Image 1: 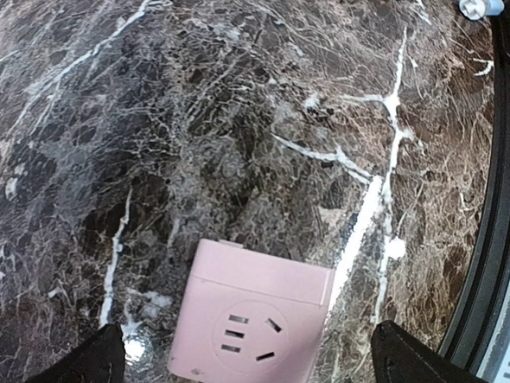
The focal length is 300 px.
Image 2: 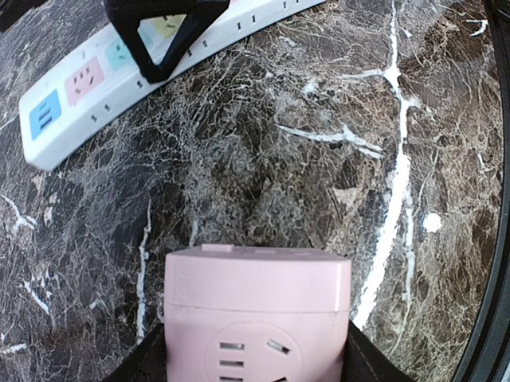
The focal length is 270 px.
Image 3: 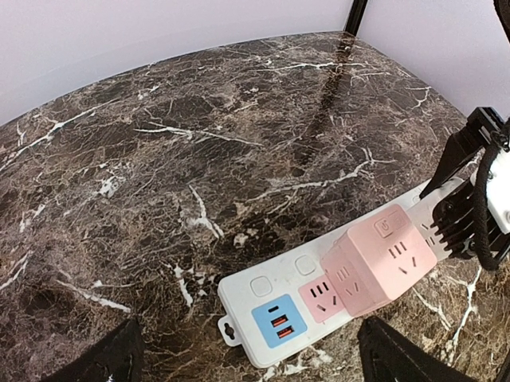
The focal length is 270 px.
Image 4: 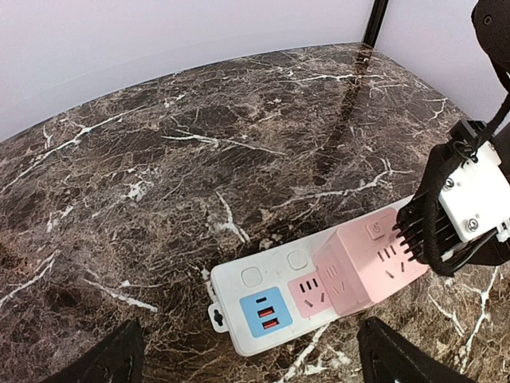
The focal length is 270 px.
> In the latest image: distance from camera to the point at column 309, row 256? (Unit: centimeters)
Approx. 22.6 cm.
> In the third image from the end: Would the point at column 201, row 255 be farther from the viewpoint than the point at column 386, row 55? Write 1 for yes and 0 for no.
0
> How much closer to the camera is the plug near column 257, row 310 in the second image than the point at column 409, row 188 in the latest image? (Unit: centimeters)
25.7 cm.
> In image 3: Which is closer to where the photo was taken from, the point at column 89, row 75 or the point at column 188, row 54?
The point at column 89, row 75.
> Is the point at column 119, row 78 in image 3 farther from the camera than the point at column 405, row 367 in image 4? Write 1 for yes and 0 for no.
1
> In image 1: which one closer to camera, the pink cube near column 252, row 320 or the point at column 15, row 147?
The pink cube near column 252, row 320.
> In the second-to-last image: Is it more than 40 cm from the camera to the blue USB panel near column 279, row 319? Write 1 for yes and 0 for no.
0
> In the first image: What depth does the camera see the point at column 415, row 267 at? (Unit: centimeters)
Approx. 18.0 cm.
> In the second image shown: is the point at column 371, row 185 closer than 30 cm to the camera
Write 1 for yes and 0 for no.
1
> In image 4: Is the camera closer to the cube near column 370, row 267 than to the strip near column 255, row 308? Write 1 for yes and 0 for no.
1
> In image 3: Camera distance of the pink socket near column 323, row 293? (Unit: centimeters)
Approx. 20.6 cm.
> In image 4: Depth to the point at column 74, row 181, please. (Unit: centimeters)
Approx. 30.3 cm.
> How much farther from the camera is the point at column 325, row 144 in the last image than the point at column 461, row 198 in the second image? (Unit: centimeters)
22.1 cm.
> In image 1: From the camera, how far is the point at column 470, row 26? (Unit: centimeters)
Approx. 24.8 cm.
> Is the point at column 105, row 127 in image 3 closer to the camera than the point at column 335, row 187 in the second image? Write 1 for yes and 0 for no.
0
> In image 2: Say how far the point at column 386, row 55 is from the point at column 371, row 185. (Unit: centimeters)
Approx. 11.0 cm.
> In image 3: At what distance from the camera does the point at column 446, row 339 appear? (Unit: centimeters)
Approx. 20.8 cm.
